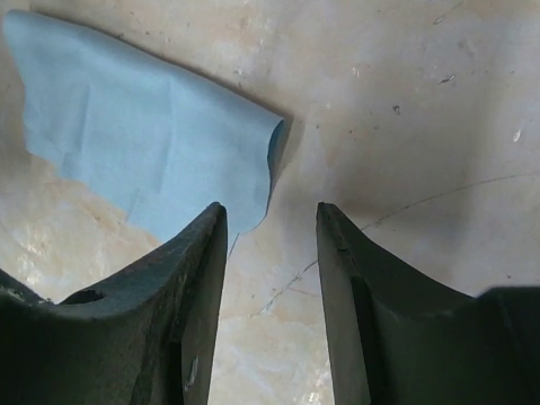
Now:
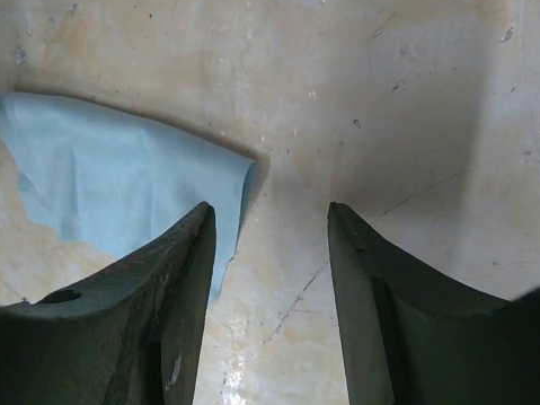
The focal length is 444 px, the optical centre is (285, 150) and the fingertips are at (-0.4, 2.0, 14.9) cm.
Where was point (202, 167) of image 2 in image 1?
[227, 126]
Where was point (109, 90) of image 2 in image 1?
[139, 31]
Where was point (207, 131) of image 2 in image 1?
[239, 89]
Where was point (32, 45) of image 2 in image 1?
out of view
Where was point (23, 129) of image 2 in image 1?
[38, 54]
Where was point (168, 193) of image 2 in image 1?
[186, 146]
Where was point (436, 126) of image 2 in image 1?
[479, 128]
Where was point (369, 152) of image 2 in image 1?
[403, 142]
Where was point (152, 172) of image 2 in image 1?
[173, 122]
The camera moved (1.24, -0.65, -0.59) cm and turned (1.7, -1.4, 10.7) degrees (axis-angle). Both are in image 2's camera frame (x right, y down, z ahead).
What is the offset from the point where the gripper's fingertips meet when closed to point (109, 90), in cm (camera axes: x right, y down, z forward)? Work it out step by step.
In image 1: (139, 31)
Lens distortion: small
Without the rotation = (139, 31) rotated by (-1.7, 1.4, -10.7) degrees = (134, 73)
Parallax in x = 134 - 109 = 25 px
Pixels from centre = 134 - 285 = -151 px
Depth = (focal length · move right - pixels from centre · move ahead) / parallax = (444 · 1.24 - (-151) · (-0.59)) / 25 = (550.56 - 89.09) / 25 = 461.47 / 25 = 18.5 cm
Right of the camera = (x - centre x) · depth / focal length = (109 - 285) · 18.5 / 444 = -7.3 cm
Down from the camera = (y - centre y) · depth / focal length = (90 - 150) · 18.5 / 444 = -2.5 cm
Offset = (right, down, depth) - fingertips = (-7.3, -2.5, 18.5) - (-0.4, 2.0, 14.9) = (-6.9, -4.5, 3.6) cm
Is that point where the fingertips would close? no
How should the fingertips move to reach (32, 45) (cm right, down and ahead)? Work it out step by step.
In image 1: out of view, so can't triangulate
Depth by eye ≈ 20.1 cm
Right of the camera ≈ -11.6 cm
Down from the camera ≈ -4.8 cm
Offset = (right, down, depth) - fingertips = (-11.6, -4.8, 20.1) - (-0.4, 2.0, 14.9) = (-11.2, -6.8, 5.2) cm
Is that point where the fingertips would close? no
